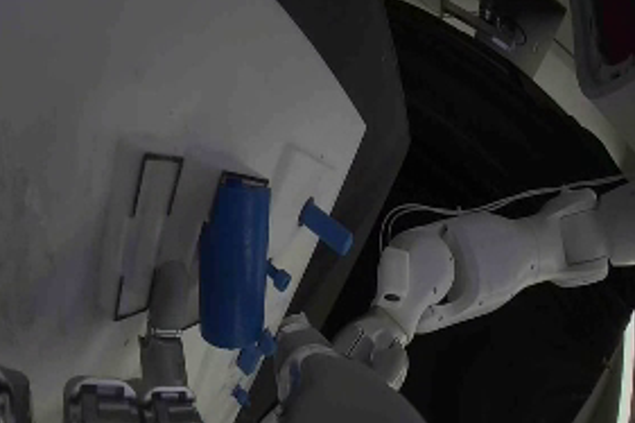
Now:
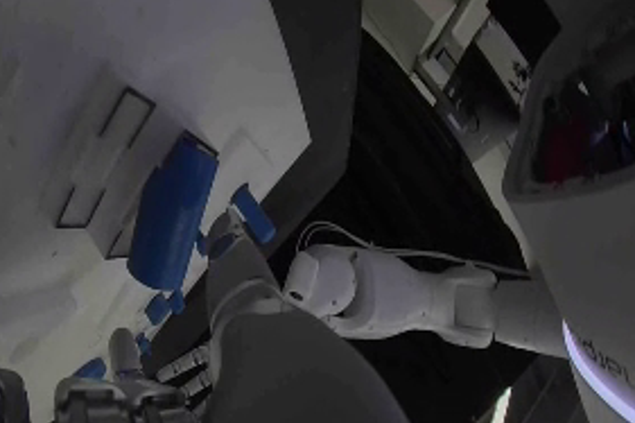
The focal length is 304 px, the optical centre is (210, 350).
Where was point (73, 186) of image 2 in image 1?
[121, 274]
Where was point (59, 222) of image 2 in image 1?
[118, 314]
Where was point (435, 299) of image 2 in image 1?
[540, 244]
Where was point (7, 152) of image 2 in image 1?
[47, 265]
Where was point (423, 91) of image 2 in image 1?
[461, 26]
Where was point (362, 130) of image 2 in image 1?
[415, 95]
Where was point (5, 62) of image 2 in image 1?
[14, 184]
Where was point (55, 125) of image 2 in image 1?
[87, 221]
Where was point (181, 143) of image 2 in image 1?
[223, 187]
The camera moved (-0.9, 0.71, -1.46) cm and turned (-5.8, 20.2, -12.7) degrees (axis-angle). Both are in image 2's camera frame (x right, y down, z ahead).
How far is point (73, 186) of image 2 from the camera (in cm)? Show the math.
Same point in image 1: (121, 274)
Lens distortion: too large to triangulate
Depth ≈ 10.8 cm
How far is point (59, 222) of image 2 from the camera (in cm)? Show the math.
Same point in image 1: (118, 314)
Lens distortion: too large to triangulate
Depth ≈ 11.5 cm
